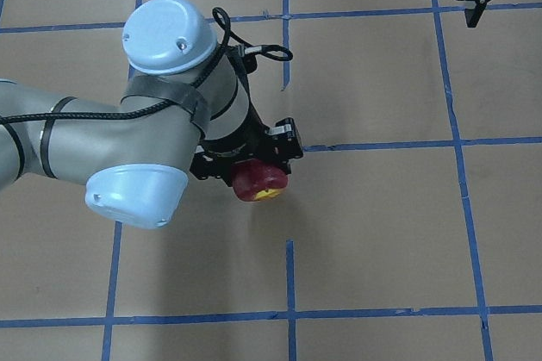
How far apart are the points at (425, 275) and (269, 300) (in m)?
0.209
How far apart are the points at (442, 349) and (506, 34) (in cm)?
49.6
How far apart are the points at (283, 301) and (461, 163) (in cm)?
32.1
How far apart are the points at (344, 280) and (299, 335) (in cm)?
9.3
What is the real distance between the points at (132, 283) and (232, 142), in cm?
29.2
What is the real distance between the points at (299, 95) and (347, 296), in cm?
31.2
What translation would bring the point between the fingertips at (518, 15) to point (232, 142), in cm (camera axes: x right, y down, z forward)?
-27.6, 11.8, 7.4
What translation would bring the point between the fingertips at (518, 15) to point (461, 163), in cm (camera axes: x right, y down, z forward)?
3.7, 14.1, 29.3
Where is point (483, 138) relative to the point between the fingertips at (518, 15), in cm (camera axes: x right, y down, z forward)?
7.3, 10.5, 30.4
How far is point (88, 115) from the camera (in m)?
0.508
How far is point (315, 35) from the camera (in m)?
0.960
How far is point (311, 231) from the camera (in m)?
0.830
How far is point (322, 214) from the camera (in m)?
0.836
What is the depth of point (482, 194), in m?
0.838
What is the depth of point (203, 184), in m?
0.869
